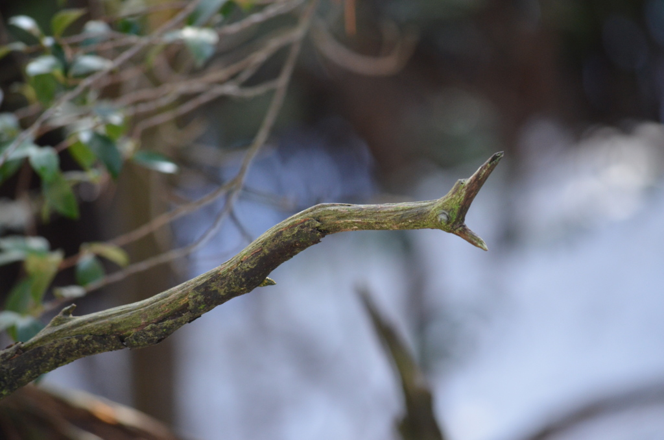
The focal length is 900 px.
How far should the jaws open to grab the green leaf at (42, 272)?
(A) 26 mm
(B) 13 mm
A
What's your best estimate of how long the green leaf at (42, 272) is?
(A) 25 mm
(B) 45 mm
B
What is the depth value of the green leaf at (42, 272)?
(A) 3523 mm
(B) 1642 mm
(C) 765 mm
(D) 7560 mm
C
